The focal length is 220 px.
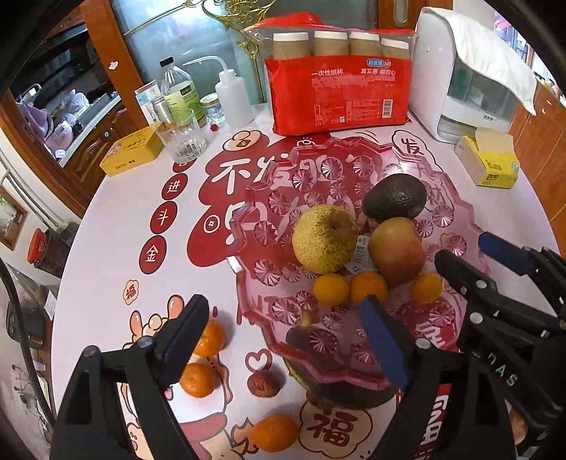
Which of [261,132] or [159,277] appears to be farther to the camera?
[261,132]

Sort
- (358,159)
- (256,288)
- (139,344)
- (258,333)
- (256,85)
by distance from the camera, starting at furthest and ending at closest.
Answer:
(256,85), (358,159), (258,333), (256,288), (139,344)

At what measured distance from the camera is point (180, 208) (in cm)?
32.1

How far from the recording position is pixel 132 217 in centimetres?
33.2

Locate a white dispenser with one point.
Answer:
[471, 78]

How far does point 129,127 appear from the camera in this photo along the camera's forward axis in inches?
46.15

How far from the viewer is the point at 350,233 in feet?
0.662

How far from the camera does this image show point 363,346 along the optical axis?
0.529 ft

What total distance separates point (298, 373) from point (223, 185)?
284 mm

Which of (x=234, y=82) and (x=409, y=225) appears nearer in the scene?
(x=409, y=225)

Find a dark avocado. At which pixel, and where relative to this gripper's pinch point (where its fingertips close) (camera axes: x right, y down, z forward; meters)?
(394, 196), offset (0.122, -0.082, 0.079)

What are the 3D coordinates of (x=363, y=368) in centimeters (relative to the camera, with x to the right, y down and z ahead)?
(6.3, 9.8, 13.8)

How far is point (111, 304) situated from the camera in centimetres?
25.4

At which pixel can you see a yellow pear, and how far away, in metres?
[324,239], 0.190 metres

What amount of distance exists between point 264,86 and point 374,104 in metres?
0.283

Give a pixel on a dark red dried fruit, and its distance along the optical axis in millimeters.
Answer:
(263, 384), 171 millimeters

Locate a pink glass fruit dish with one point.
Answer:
[318, 368]

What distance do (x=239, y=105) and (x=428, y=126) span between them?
393 millimetres

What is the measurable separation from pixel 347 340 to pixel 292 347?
53 millimetres

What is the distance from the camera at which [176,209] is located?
0.322 m

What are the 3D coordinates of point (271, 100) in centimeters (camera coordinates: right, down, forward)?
(-1.8, -24.4, 32.4)

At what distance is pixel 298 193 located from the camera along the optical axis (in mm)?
256

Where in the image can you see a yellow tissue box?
(490, 161)
